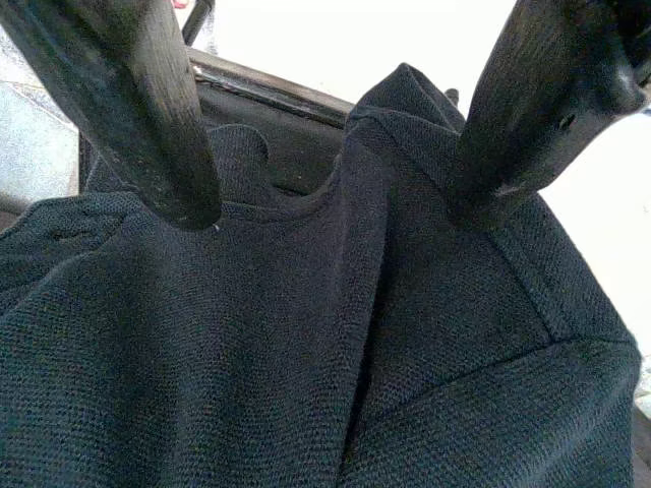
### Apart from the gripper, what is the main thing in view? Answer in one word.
Garment

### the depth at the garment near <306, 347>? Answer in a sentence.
The distance between the lens and the garment near <306, 347> is 9.0cm.

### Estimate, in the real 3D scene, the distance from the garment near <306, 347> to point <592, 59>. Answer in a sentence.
In the real scene, the garment near <306, 347> and point <592, 59> are separated by 7.3cm, point to point.

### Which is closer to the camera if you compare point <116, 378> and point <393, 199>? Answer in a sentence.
In the depth comparison of point <116, 378> and point <393, 199>, the closer one is point <116, 378>.

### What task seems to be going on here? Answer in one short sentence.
The gripper seems to be handling or about to grasp a piece of clothing.

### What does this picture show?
Two dark gripper fingers reach over a dark knitted garment lying on a black surface with a raised edge.

